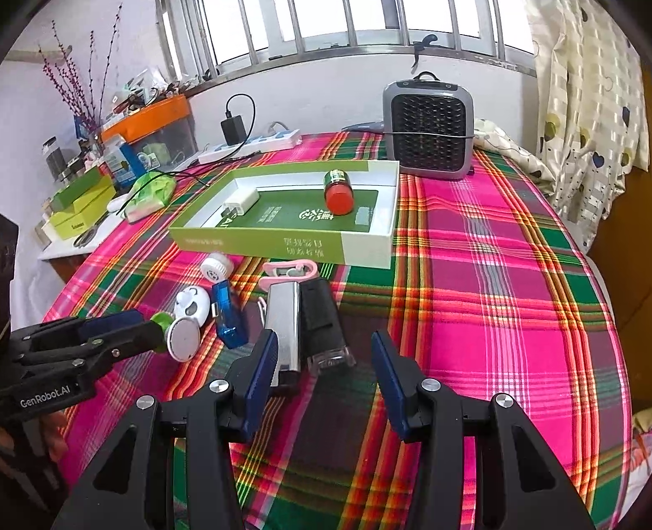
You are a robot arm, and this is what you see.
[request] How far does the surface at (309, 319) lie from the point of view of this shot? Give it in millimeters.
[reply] ~154 mm.
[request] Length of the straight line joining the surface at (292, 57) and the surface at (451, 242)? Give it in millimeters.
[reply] ~648 mm.
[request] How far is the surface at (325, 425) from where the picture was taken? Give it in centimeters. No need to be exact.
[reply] ~12 cm.
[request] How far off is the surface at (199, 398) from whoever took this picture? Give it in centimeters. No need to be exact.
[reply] ~7 cm.
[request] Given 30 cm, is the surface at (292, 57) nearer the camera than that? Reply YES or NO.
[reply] NO.
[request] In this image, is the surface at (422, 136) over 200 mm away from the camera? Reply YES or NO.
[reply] YES.
